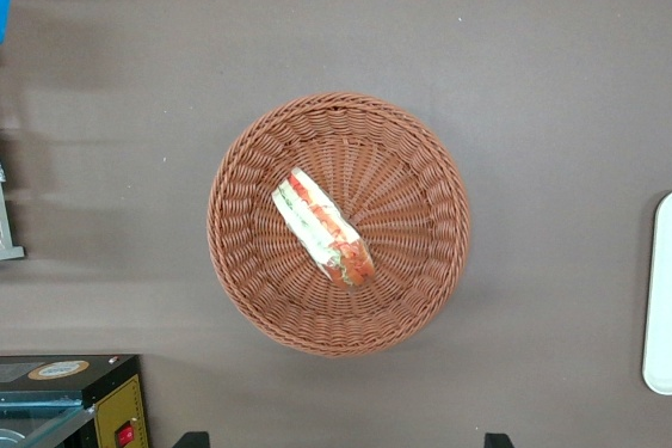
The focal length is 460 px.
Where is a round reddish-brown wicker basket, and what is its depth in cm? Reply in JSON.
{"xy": [419, 287], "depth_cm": 55.8}
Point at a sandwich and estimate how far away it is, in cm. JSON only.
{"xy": [324, 225], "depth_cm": 46.6}
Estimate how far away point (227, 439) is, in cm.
63.3
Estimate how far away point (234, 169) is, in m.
0.504
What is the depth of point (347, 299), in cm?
57.6
